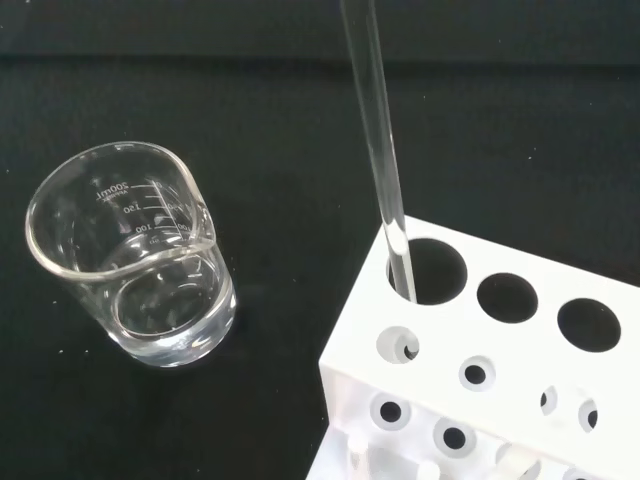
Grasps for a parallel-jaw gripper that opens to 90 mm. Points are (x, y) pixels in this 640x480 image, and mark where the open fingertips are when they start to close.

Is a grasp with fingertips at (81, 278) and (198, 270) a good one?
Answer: No

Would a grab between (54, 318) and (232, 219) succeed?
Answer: Yes

